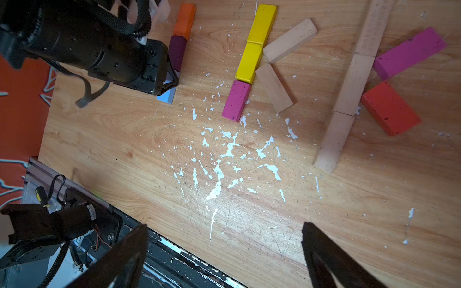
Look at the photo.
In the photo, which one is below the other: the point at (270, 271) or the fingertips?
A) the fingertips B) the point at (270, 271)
B)
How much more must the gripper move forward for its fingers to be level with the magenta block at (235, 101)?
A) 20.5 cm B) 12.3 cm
A)
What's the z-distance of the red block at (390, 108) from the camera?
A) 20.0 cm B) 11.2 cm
A)
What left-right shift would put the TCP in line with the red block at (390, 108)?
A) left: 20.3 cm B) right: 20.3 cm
B)
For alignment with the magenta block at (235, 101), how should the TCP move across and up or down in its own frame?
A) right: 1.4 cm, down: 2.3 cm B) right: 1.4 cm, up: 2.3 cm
B)
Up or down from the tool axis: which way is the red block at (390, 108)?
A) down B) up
B)
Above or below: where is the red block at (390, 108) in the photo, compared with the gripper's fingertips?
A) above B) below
A)
